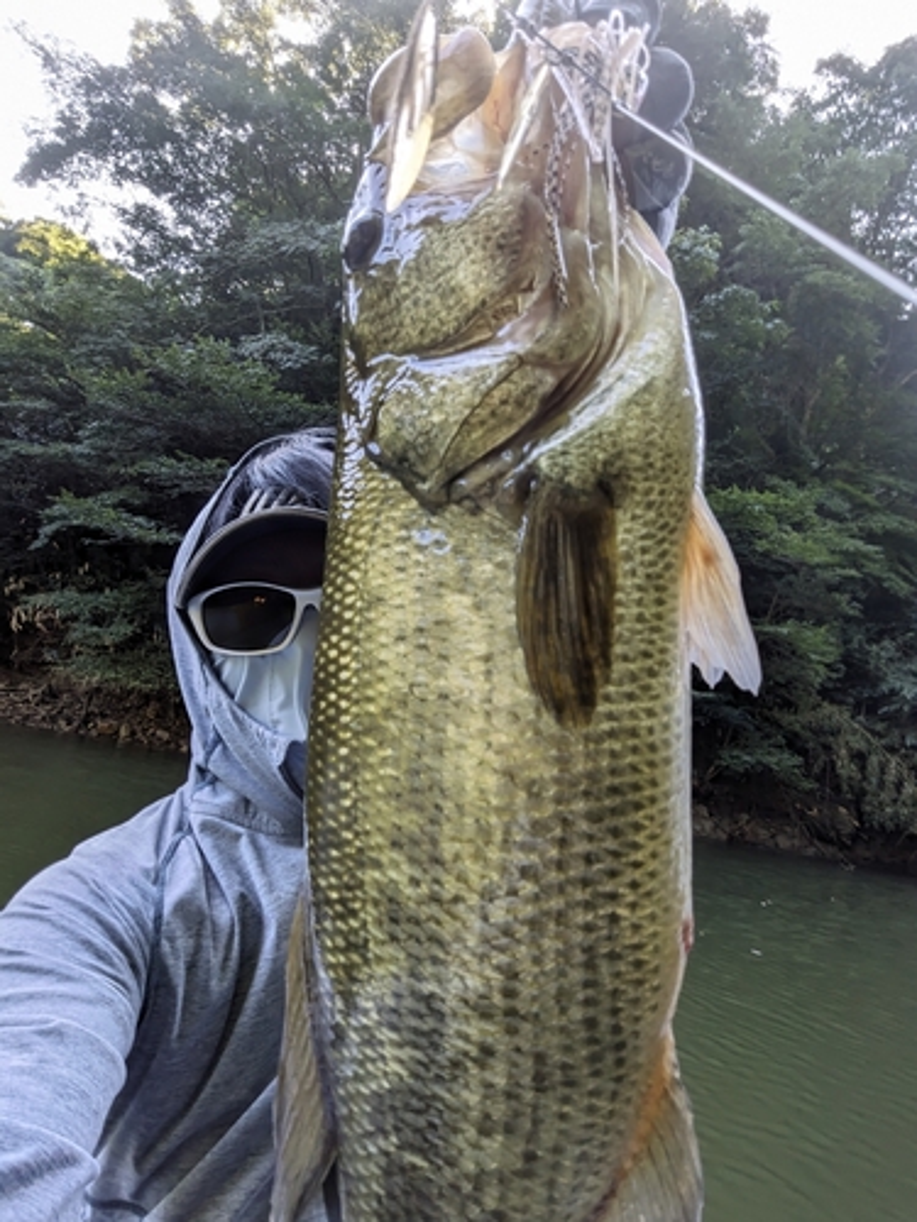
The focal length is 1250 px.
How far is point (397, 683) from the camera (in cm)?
54.4
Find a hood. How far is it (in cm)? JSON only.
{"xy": [218, 709], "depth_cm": 70.4}
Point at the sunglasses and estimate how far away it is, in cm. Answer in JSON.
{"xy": [250, 617], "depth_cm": 70.1}
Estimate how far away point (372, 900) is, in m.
0.535
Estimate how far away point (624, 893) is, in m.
0.526
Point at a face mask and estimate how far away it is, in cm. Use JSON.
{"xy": [275, 683], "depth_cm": 71.9}
